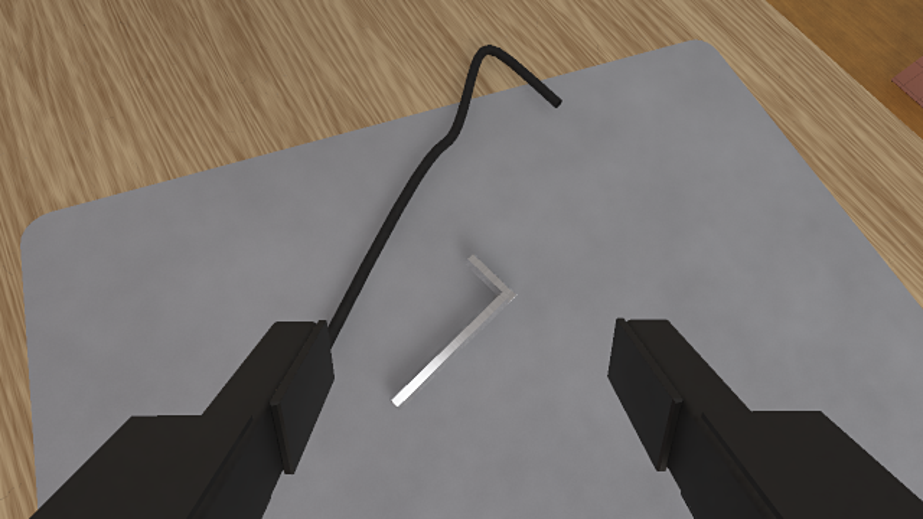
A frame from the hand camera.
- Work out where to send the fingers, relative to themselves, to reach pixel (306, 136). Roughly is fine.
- 88 millimetres left, 43 millimetres up and 143 millimetres forward
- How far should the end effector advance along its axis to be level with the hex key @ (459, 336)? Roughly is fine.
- 66 millimetres
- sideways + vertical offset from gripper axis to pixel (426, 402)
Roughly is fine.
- 18 millimetres left and 62 millimetres down
